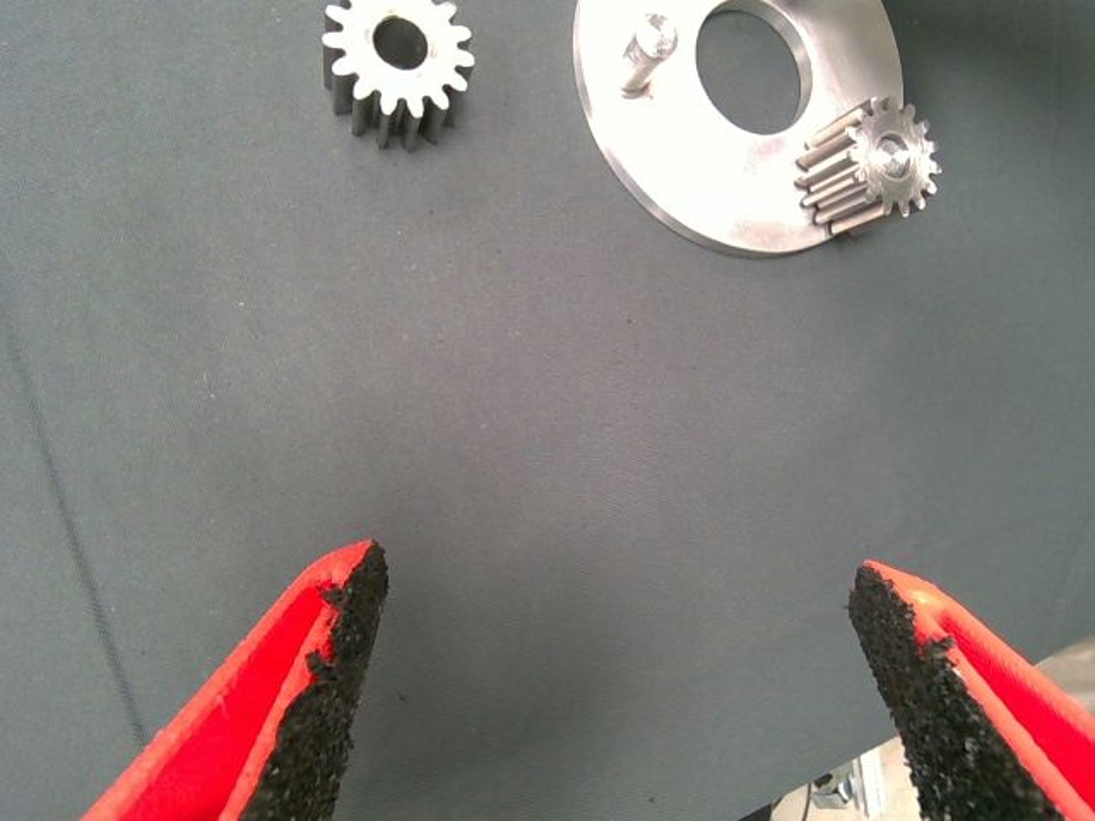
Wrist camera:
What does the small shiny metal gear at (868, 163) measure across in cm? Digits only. 4.8
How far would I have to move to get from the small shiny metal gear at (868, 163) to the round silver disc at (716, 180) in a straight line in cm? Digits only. 5.1
